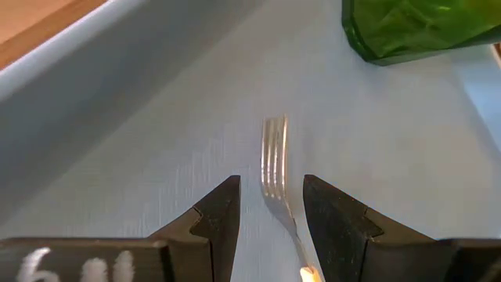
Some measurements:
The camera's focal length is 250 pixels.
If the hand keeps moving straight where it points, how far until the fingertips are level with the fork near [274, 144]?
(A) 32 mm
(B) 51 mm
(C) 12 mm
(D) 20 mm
B
